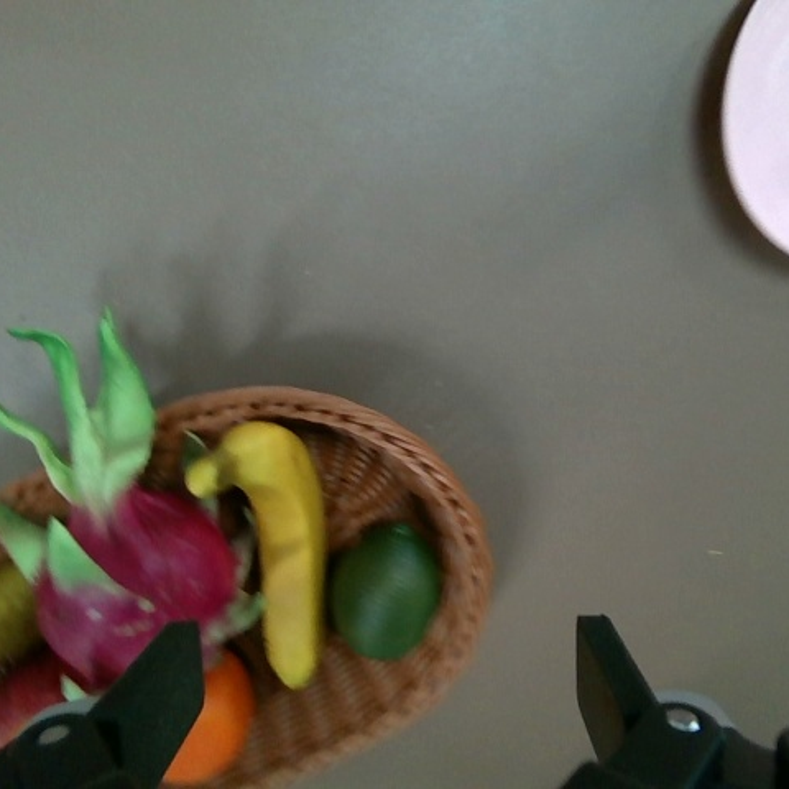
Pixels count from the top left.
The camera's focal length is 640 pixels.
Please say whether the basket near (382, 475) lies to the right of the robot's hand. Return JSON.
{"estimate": false}

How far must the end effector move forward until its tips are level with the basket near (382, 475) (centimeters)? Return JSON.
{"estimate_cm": 23.5}

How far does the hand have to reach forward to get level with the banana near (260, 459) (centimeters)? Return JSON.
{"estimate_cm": 15.2}

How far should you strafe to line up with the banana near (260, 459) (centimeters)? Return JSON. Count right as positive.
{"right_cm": -7.2}

